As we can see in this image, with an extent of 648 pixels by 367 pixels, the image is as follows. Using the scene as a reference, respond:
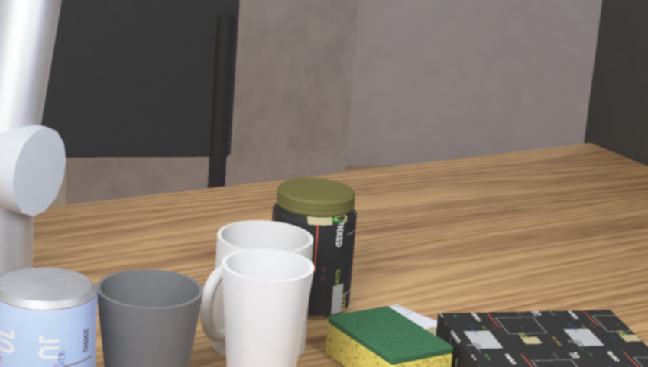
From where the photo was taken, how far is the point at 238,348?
122.0 cm

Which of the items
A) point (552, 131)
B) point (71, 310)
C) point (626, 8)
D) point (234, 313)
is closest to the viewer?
point (71, 310)

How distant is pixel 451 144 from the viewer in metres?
4.674

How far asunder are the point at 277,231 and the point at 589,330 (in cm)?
27.3

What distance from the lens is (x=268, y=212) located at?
1676 millimetres

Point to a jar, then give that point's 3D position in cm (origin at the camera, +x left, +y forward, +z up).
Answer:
(328, 234), at (-0.4, 138.0, -4.3)

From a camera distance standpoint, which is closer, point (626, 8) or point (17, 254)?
point (17, 254)

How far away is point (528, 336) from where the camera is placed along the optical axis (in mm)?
1319

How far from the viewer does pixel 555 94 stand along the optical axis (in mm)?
4710

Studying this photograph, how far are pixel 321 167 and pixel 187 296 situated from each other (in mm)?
2659

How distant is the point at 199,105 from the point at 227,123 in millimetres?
52

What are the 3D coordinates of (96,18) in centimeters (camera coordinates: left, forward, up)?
(34.5, 245.1, 25.0)

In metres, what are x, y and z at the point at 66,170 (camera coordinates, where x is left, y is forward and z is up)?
(0.558, 3.508, 0.029)

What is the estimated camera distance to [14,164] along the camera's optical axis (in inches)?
49.64

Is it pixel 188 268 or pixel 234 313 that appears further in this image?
pixel 188 268

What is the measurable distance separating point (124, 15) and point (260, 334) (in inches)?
52.37

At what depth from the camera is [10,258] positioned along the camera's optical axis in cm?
130.9

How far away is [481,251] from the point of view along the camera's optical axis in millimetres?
1611
